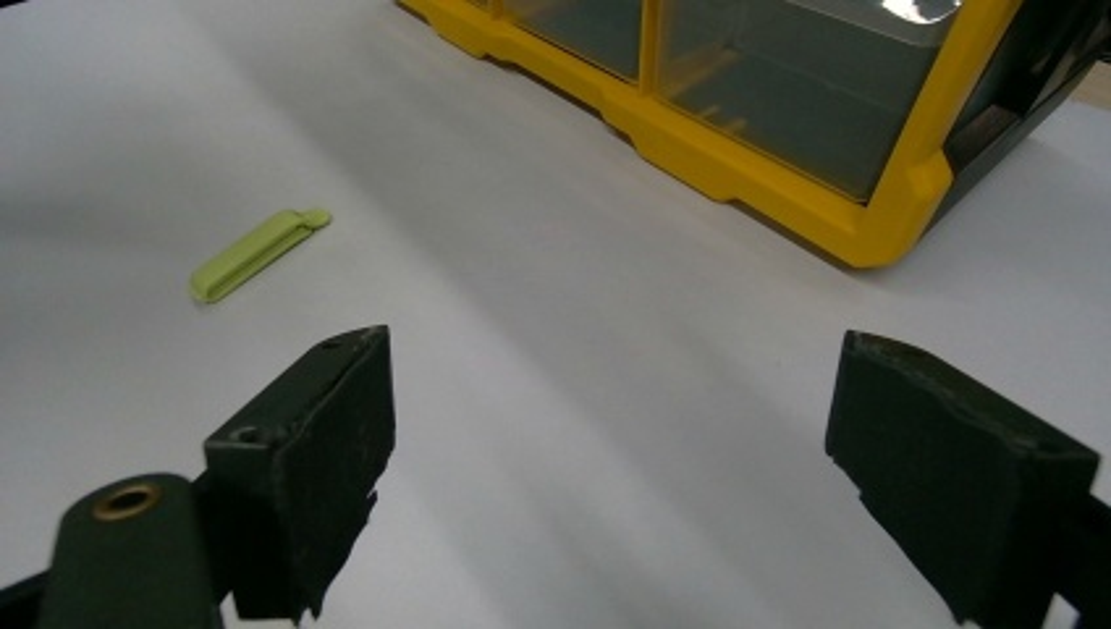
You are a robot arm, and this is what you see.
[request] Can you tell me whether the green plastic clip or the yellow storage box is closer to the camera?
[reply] The yellow storage box
